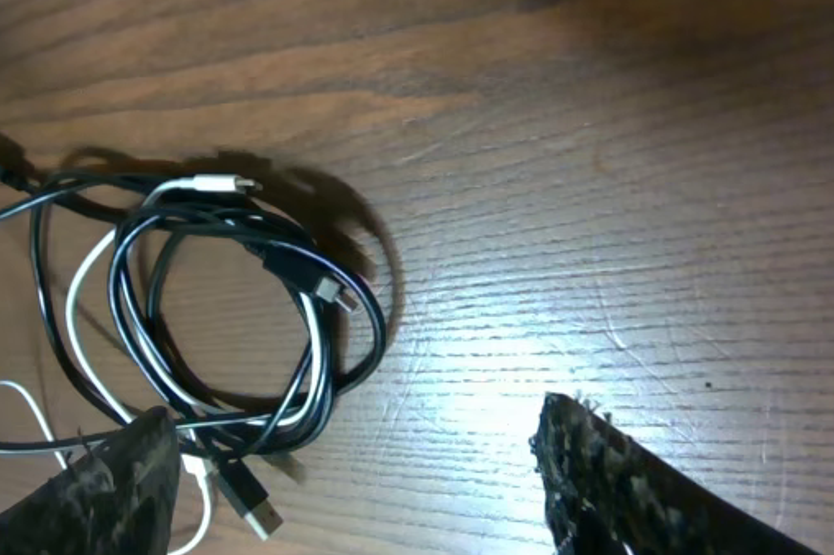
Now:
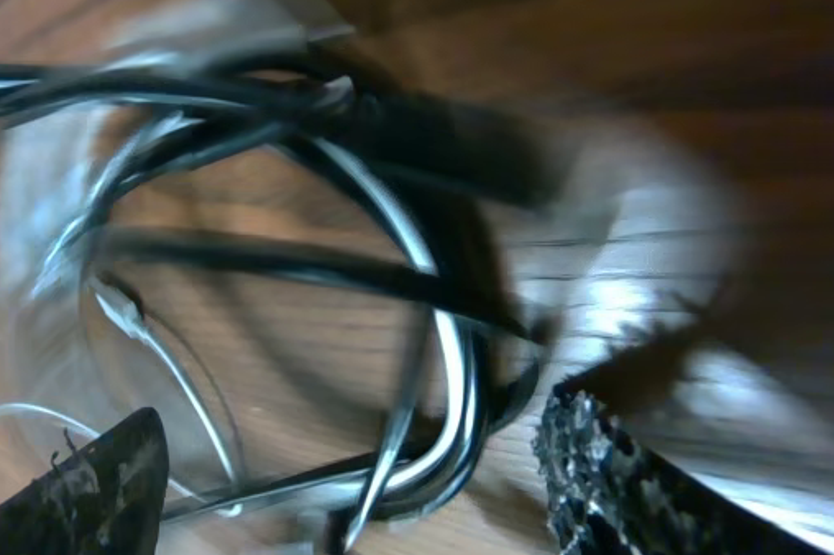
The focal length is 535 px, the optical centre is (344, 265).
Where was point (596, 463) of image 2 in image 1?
on the gripper
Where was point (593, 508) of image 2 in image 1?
on the gripper
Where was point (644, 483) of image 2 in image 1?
on the gripper
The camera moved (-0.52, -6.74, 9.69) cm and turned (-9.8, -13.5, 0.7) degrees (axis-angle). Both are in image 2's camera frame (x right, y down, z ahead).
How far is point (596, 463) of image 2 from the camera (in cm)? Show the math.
In image 1: it moves with the camera, so can't triangulate
Depth: about 8.0 cm
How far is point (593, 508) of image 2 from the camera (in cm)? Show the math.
In image 1: it moves with the camera, so can't triangulate
Depth: about 8.2 cm
